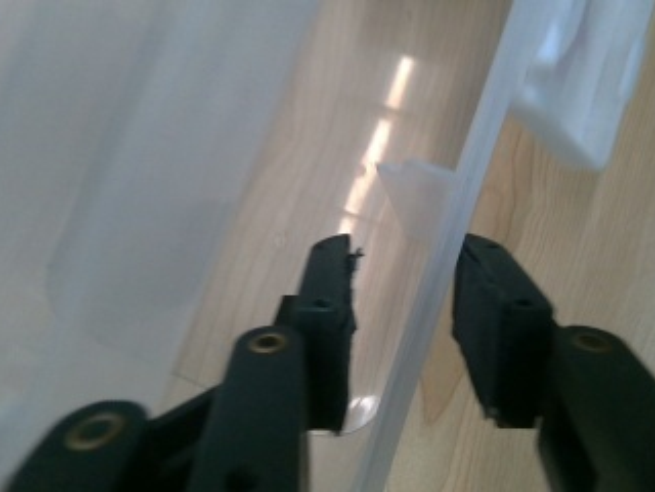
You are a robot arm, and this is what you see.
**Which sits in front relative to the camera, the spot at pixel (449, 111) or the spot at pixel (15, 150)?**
The spot at pixel (449, 111)

